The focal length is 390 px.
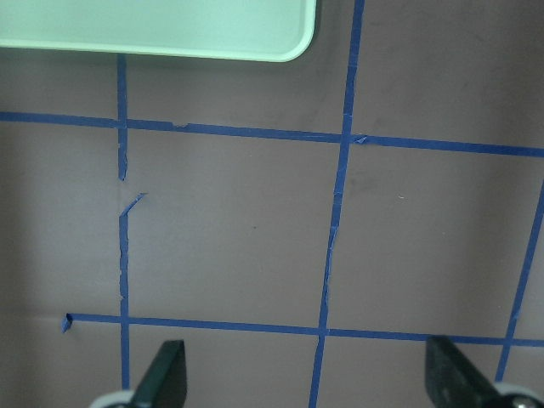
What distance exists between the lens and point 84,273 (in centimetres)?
46.8

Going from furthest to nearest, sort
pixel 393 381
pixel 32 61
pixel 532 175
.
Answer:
pixel 393 381
pixel 532 175
pixel 32 61

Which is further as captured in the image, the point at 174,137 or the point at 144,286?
the point at 144,286

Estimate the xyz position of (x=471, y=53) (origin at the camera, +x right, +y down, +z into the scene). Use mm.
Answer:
(207, -159, 411)

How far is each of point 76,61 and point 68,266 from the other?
0.232 meters

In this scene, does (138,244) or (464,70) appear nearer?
(464,70)

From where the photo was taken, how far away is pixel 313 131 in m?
0.430

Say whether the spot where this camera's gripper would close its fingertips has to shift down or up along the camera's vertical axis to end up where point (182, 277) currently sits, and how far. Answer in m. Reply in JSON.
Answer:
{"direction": "down", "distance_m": 0.028}

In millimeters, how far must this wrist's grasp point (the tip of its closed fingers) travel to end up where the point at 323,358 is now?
368

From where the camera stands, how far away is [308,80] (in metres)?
0.417

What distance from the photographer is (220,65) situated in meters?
0.413

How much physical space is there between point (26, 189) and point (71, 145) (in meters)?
0.075

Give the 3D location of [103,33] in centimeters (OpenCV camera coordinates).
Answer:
(-17.4, -17.6, 40.2)

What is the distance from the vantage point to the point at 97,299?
0.477m

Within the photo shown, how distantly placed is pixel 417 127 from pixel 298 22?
0.169 meters

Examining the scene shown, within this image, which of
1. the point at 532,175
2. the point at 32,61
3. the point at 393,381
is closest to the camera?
the point at 32,61

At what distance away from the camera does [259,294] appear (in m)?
0.477

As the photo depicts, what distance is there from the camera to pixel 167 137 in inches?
16.93

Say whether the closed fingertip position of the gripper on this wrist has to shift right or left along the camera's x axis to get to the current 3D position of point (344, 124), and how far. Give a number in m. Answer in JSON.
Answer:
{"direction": "right", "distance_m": 0.065}

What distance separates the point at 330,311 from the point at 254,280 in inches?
3.97

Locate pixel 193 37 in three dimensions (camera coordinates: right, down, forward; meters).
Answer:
(-0.082, -0.172, 0.404)

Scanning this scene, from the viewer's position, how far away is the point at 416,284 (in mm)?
475

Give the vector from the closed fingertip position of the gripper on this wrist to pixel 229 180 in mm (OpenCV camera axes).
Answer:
(-62, -86, 282)

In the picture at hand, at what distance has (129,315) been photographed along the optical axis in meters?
0.482

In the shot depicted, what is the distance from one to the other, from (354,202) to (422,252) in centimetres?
10.3

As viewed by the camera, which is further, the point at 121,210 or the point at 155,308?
the point at 155,308

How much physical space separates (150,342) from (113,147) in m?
0.242
